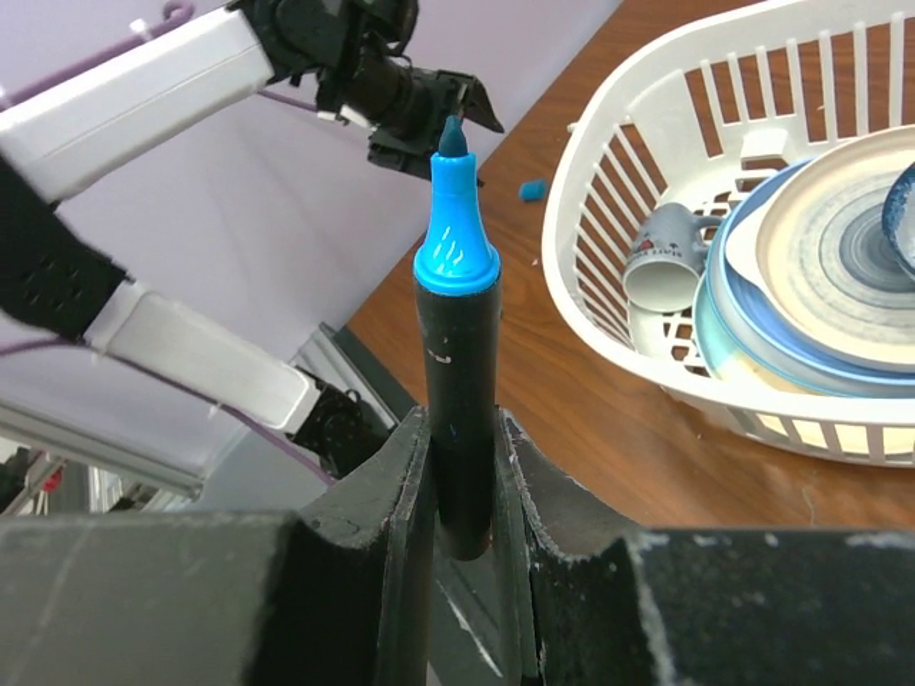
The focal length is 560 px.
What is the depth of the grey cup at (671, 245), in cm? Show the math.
Actual size: about 9.8 cm
Edges: (649, 310), (685, 208)
Size in pixels = sqrt((685 - 649)^2 + (310 - 208)^2) = 108 px
Distance from the camera = focal length * actual size / size in pixels = 560 * 9.8 / 108 = 50.8 cm
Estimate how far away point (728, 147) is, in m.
0.531
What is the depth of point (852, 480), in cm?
38.7
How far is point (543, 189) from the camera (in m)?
0.719
